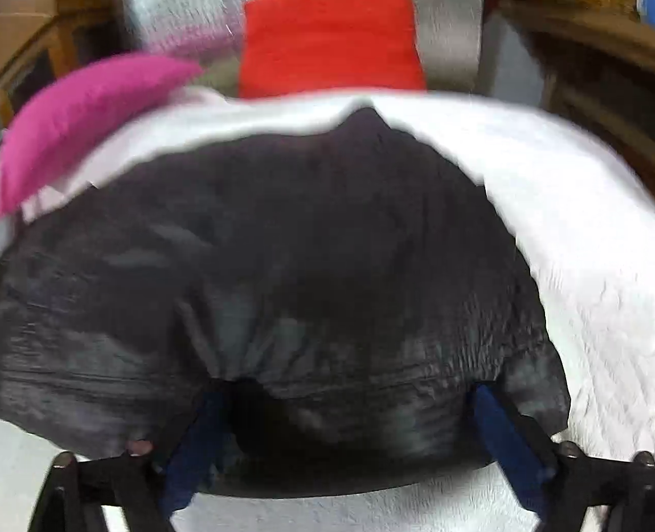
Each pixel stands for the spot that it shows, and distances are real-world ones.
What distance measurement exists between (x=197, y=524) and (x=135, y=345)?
9.7 centimetres

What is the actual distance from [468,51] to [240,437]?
0.91 m

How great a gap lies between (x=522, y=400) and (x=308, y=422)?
0.09 meters

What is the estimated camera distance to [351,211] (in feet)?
0.59

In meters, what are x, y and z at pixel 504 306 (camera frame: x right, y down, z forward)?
(0.081, 0.018, 0.128)

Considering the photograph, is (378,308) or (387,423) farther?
(378,308)

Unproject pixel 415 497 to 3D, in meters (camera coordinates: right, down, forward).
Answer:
(0.040, 0.108, 0.113)

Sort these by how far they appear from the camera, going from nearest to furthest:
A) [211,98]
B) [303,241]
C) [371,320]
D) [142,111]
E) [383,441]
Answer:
1. [383,441]
2. [371,320]
3. [303,241]
4. [142,111]
5. [211,98]

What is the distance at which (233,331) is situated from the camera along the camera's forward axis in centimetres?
13.1

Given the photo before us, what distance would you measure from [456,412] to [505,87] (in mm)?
962

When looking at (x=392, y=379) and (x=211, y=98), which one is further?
(x=211, y=98)

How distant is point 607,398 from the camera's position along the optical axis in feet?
0.38

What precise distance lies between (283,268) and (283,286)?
12 mm

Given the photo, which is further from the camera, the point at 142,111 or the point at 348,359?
the point at 142,111

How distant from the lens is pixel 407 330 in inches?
4.90

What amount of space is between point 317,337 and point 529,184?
0.28 metres

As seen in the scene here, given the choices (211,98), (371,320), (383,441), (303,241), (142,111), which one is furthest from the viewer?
(211,98)

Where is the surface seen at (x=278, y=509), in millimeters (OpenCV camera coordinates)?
(-26, 114, 115)

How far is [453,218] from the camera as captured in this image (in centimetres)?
17.1

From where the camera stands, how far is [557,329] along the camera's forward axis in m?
0.15

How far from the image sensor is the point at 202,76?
76.0 cm

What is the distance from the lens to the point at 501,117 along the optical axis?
41.6 centimetres

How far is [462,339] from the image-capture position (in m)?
0.12
